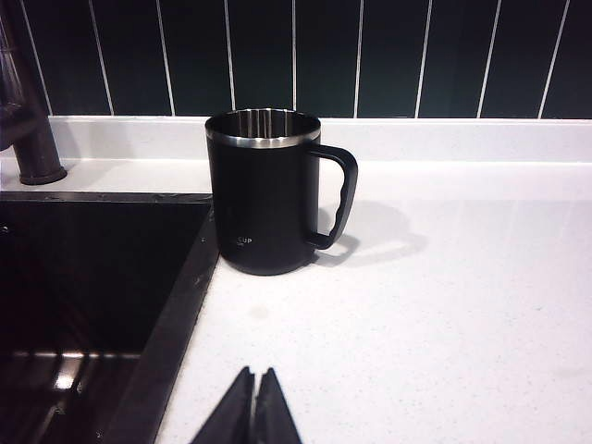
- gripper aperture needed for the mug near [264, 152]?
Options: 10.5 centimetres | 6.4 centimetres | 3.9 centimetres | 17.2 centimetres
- 10.5 centimetres
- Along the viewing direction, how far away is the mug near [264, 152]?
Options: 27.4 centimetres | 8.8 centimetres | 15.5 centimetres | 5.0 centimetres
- 27.4 centimetres
